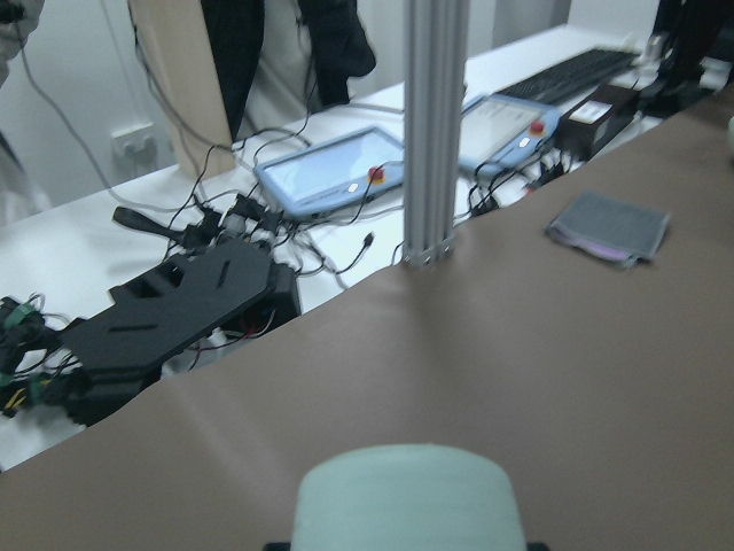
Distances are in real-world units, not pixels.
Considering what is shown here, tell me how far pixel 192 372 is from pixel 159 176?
0.704 meters

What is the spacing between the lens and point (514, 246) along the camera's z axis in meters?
0.701

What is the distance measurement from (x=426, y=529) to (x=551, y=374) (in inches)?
18.05

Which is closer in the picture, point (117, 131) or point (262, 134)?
point (262, 134)

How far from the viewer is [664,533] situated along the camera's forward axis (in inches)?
16.08

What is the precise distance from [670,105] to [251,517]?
47.67 inches

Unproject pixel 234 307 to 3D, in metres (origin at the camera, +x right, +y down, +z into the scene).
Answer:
(-0.153, 0.033, 0.614)

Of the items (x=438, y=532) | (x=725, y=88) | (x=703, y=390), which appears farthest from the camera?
(x=725, y=88)

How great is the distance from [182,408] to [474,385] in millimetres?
290

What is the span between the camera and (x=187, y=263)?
687mm

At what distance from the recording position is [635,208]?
735 millimetres

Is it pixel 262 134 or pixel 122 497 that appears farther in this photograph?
pixel 262 134

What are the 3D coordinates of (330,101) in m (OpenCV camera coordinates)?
(-0.093, -0.450, 1.358)

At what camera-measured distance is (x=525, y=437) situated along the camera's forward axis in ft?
1.578

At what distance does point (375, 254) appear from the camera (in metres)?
0.879

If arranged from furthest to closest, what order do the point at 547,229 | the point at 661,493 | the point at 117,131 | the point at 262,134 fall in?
the point at 117,131
the point at 262,134
the point at 547,229
the point at 661,493

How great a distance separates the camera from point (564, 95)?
1.235 metres

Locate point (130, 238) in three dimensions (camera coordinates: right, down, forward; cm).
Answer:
(-42.9, -7.3, 96.5)

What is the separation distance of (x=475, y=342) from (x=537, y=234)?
0.223 meters

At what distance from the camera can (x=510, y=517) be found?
127mm

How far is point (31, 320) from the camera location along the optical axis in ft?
2.178

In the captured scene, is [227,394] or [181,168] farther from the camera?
[181,168]

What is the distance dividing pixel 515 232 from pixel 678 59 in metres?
0.533
